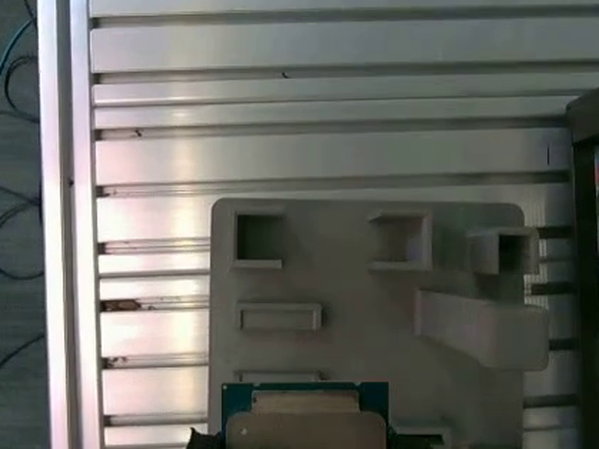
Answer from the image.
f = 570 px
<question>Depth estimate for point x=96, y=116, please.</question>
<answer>0.391 m</answer>
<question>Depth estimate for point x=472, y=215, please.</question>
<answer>0.400 m</answer>
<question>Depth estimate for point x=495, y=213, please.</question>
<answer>0.401 m</answer>
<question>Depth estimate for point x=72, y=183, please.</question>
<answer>0.394 m</answer>
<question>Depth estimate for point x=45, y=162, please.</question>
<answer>0.385 m</answer>
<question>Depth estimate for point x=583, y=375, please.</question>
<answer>0.390 m</answer>
